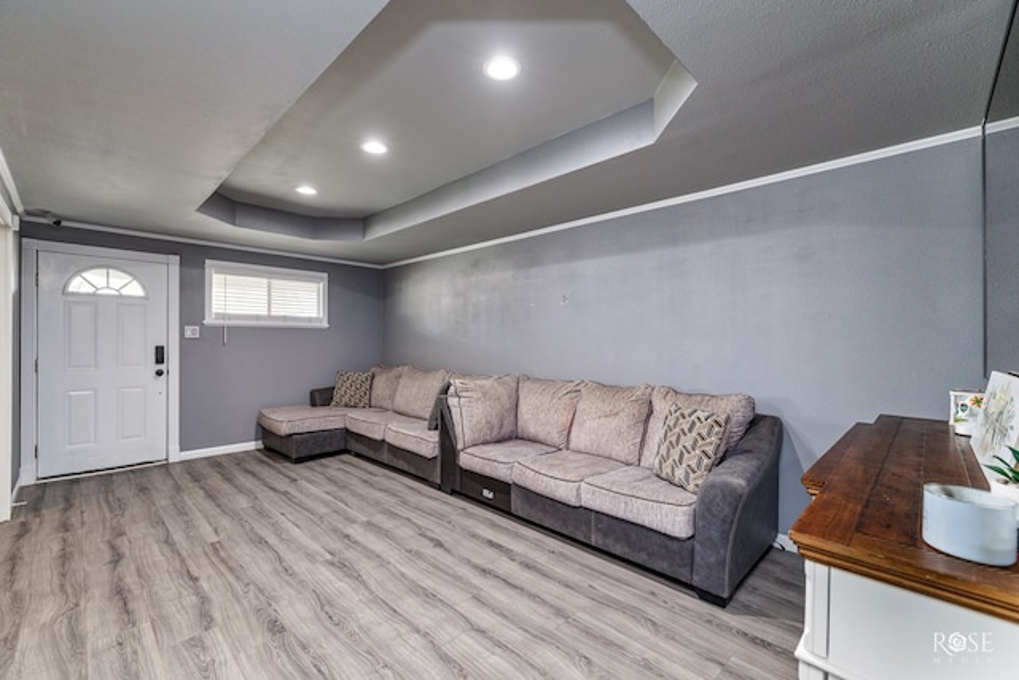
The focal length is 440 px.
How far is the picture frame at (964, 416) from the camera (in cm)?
196.5
